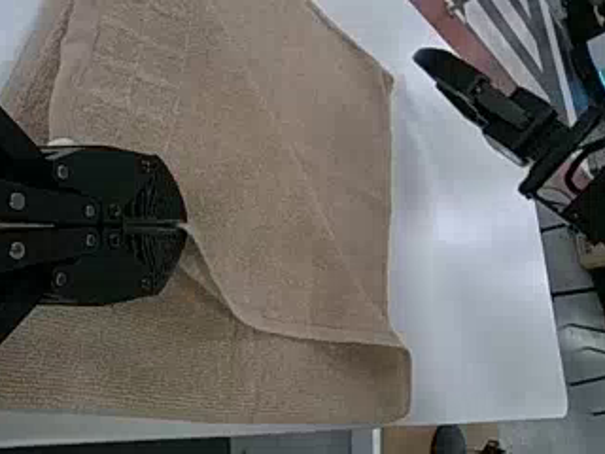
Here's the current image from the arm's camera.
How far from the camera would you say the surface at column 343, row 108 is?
Roughly 43.4 cm.

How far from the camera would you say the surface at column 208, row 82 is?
Roughly 31.9 cm.

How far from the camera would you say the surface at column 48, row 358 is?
Roughly 21.3 cm.

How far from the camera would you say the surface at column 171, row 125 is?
Roughly 28.8 cm.

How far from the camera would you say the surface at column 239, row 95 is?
Roughly 33.4 cm.

